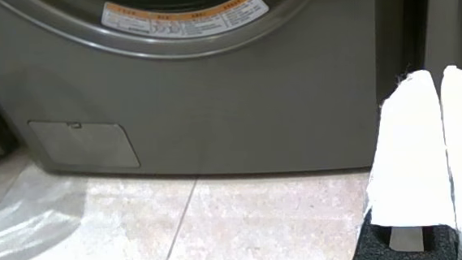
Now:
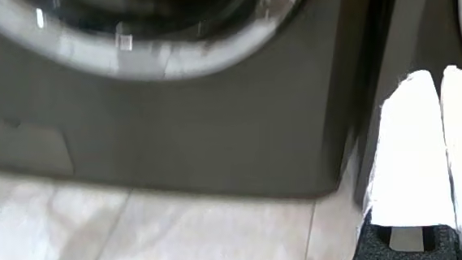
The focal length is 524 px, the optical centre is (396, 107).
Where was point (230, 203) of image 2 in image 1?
[293, 181]
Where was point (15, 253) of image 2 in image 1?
[96, 249]
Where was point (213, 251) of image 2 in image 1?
[281, 229]
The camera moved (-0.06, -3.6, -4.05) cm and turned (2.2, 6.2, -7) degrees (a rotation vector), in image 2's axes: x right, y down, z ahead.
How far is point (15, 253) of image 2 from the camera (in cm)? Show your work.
In image 1: (96, 249)
Lens distortion: too large to triangulate
Depth by eye: about 80.5 cm
